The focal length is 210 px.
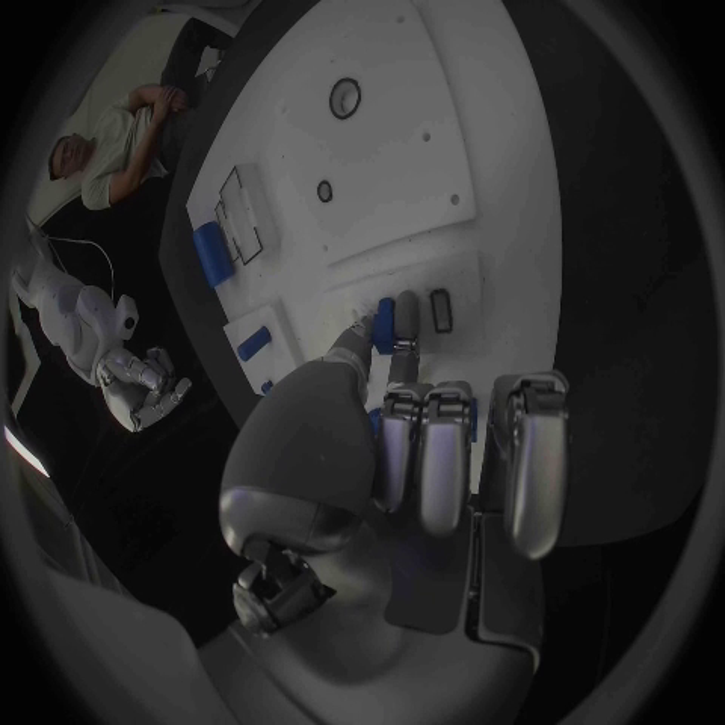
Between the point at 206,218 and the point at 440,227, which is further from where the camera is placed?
the point at 206,218

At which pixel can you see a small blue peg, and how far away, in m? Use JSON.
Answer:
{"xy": [385, 320], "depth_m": 0.126}

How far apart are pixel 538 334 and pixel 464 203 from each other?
0.080 meters

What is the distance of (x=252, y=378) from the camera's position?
28.5 centimetres

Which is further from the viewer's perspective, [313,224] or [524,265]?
[313,224]

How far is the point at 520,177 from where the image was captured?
7.3 centimetres

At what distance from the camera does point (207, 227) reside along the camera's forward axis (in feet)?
0.563

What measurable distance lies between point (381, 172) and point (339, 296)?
77 millimetres

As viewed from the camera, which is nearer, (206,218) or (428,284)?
(428,284)

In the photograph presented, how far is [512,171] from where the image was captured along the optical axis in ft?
0.242

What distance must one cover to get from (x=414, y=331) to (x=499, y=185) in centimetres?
8.4

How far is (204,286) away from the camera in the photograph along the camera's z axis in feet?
0.918

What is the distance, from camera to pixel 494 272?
0.103 meters

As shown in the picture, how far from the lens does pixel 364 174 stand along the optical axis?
0.339ft

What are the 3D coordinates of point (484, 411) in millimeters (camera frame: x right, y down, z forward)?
(95, 32, 148)

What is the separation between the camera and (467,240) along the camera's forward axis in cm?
10.3

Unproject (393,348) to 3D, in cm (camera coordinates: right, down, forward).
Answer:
(1.6, -0.7, 12.4)

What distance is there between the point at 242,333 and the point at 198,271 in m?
0.159
